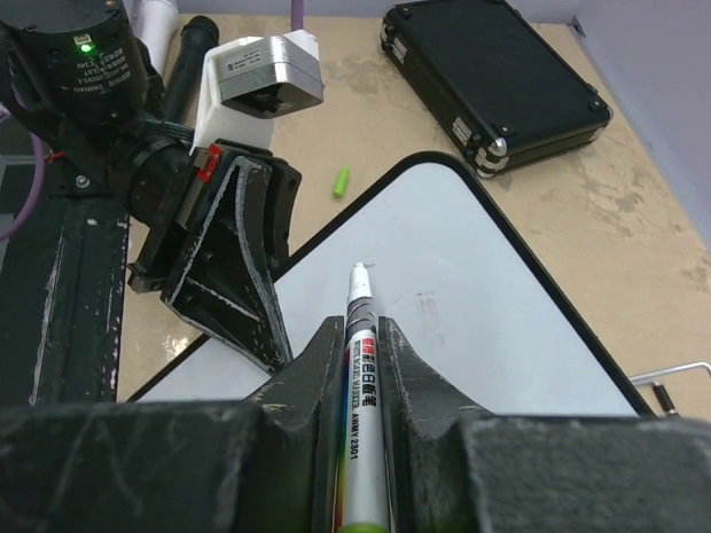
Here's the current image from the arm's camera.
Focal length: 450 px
Question: Find the depth of pixel <24, 57>.
Answer: The depth is 22.0 cm.

Question: Find the depth of pixel <231, 88>.
Answer: The depth is 22.1 cm.

Question: Find the depth of pixel <48, 464>.
Answer: The depth is 3.1 cm.

Question: Find the depth of pixel <303, 79>.
Answer: The depth is 22.7 cm.

Question: Find the depth of pixel <653, 378>.
Answer: The depth is 46.9 cm.

